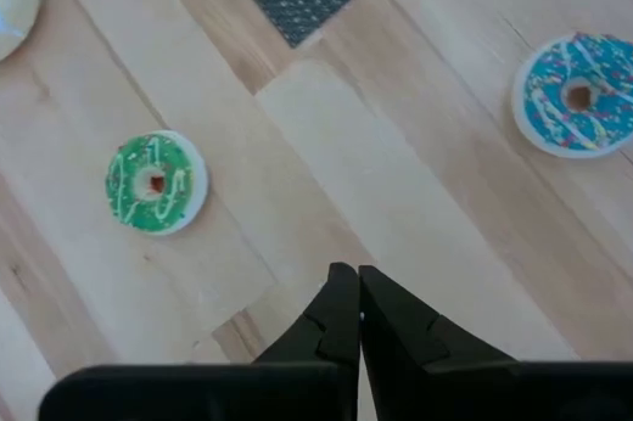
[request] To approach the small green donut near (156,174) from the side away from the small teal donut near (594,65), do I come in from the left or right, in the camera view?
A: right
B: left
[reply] B: left
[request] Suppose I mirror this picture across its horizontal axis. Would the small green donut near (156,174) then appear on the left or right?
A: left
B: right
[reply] A: left
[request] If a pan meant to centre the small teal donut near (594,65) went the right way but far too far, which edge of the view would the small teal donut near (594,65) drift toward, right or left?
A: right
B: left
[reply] B: left
